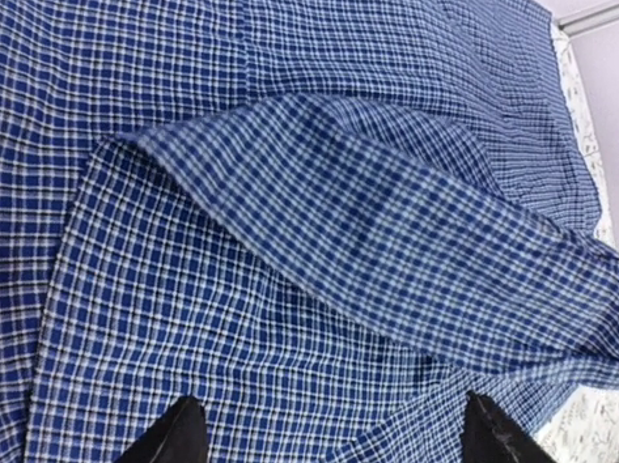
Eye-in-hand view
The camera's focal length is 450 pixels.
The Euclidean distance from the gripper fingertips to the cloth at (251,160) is 10 centimeters.
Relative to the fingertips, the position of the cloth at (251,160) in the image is higher.
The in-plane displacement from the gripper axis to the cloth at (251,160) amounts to 3 centimeters left and 3 centimeters up.
